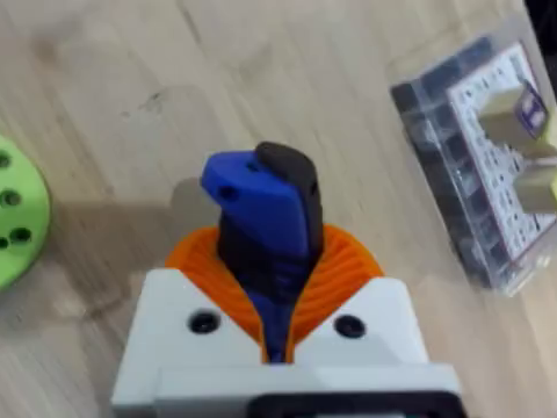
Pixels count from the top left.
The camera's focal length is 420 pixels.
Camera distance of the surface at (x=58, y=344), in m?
about 0.231 metres

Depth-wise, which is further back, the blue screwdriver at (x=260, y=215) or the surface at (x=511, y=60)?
the surface at (x=511, y=60)

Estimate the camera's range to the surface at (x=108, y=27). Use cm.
about 23.5 centimetres

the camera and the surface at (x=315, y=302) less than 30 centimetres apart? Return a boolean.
true

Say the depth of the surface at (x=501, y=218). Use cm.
about 35.7 centimetres

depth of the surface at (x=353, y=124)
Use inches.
about 12.5 inches

